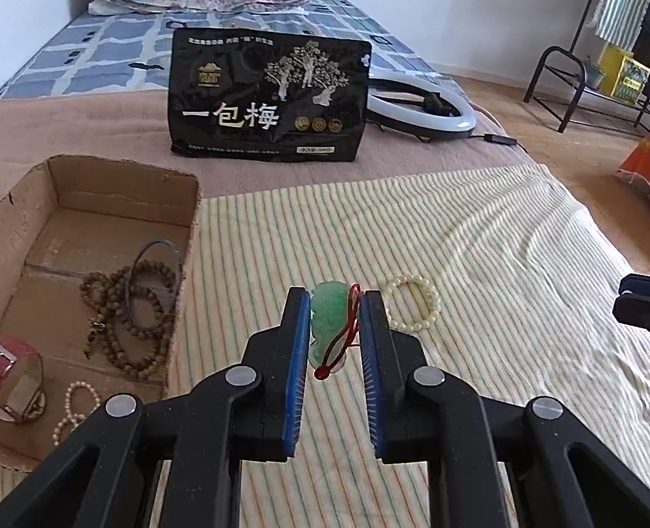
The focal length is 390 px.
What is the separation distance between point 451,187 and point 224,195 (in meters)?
0.284

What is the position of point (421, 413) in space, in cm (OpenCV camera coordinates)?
(2.0, 3.2, 7.6)

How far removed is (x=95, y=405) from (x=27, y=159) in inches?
13.22

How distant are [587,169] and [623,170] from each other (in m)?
0.214

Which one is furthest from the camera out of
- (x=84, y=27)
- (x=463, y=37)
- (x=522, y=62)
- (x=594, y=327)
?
(x=522, y=62)

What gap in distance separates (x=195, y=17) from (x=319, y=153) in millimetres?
761

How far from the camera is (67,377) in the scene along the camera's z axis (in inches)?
8.96

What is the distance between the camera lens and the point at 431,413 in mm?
74

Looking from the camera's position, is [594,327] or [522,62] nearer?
[594,327]

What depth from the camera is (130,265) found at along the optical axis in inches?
11.95

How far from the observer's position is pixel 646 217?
1.236 metres

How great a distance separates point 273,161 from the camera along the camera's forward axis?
0.458 metres

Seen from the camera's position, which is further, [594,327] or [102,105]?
[102,105]

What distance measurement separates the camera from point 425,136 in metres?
0.549

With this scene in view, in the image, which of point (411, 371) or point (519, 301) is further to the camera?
point (519, 301)

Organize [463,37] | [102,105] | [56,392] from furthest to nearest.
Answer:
[463,37], [102,105], [56,392]

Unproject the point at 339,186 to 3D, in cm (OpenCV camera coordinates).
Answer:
(1.6, -8.7, 43.2)

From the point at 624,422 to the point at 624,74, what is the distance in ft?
7.177

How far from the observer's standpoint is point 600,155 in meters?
1.561

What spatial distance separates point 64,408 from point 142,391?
6.0 centimetres

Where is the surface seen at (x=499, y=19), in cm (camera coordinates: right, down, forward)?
(93.6, -125.9, 161.1)

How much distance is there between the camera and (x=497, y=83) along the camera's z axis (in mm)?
1919

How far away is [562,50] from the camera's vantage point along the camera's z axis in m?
1.468
